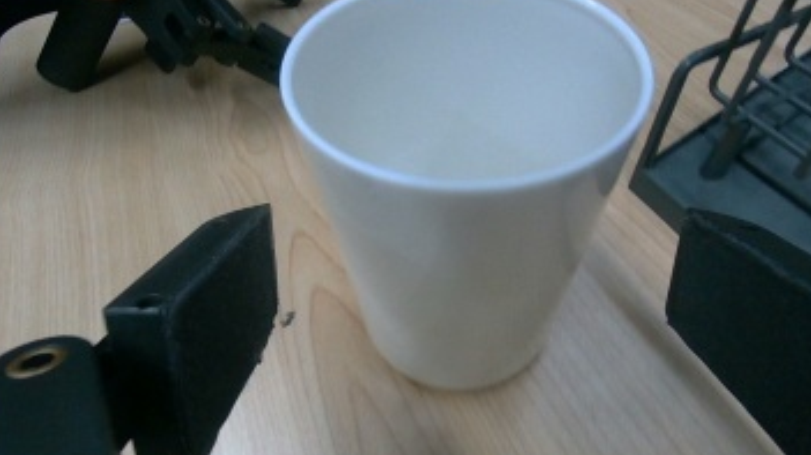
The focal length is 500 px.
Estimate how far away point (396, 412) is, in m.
0.156
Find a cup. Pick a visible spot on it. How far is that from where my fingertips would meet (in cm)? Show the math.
Where the fingertips would meet: at (461, 241), depth ≈ 11.2 cm
Cup: at (465, 167), depth ≈ 15.5 cm
Ahead = object depth - fingertip depth = 15.5 - 11.2 = 4.3 cm
Right of the fingertips ≈ 0.5 cm
Down from the fingertips ≈ -2.0 cm
Straight-line distance = √(ahead² + right² + down²) = √(4.3² + 0.5² + (-2.0)²) = 4.8 cm
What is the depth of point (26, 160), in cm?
23.7
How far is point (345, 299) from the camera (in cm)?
18.2
